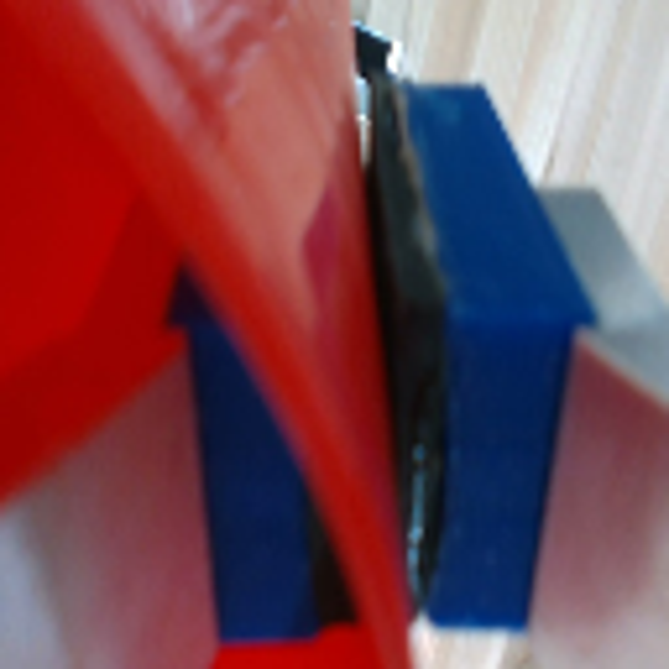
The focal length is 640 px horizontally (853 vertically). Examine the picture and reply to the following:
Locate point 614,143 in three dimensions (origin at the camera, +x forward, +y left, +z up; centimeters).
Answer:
(42.6, -18.2, 9.3)

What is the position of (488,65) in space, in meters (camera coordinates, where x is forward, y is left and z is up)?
(0.393, -0.093, 0.121)

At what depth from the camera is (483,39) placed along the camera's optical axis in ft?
1.274

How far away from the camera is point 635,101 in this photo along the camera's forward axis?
1.384 feet

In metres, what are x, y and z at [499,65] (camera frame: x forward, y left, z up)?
(0.395, -0.099, 0.122)

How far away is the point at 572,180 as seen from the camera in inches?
16.80

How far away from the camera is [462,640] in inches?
19.91

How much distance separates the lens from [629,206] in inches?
17.39

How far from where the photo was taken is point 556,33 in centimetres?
39.8

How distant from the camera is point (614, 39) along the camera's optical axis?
0.407 meters

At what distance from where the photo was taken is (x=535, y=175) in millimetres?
421

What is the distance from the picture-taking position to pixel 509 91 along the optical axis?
15.78 inches
